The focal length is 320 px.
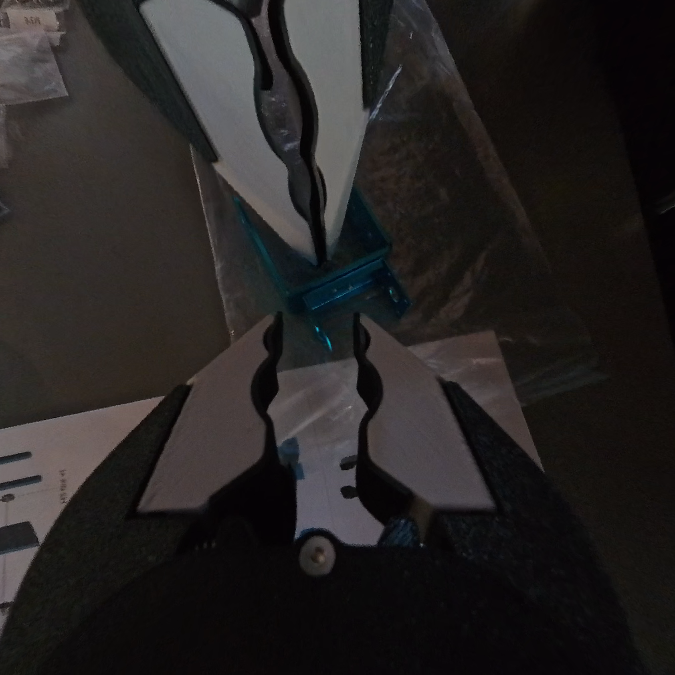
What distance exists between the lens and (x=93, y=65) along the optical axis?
0.200 meters

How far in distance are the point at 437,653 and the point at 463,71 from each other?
287 mm

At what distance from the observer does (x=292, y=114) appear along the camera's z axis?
200mm

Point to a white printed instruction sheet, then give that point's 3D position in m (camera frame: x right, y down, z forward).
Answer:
(83, 461), at (-0.116, 0.057, 0.140)

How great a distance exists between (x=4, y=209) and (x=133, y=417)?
138mm

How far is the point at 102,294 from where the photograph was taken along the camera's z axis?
0.162 metres

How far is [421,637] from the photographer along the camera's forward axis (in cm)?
4.3

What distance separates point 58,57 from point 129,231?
0.446 feet

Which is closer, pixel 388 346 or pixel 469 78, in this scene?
pixel 388 346

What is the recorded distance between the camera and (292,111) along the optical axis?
0.659ft

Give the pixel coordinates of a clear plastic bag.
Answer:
(458, 211)

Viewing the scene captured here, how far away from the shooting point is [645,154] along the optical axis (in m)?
0.201

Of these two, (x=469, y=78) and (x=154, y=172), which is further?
(x=469, y=78)

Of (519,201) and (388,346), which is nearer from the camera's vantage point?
(388,346)

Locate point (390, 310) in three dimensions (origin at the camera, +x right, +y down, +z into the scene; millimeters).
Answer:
(27, -14, 171)

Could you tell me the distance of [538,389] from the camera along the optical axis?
165 mm

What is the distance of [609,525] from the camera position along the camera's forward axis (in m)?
0.151

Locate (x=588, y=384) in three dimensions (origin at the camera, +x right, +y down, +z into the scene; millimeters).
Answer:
(126, 24, 168)

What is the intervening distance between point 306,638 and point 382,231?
0.147 metres
